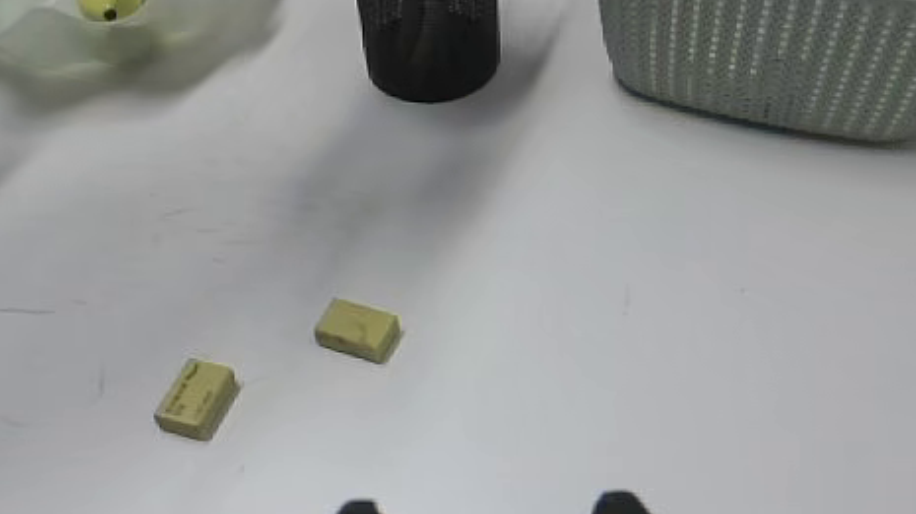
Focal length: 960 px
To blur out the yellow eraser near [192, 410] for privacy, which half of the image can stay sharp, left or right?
right
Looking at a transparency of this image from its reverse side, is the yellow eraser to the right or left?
right
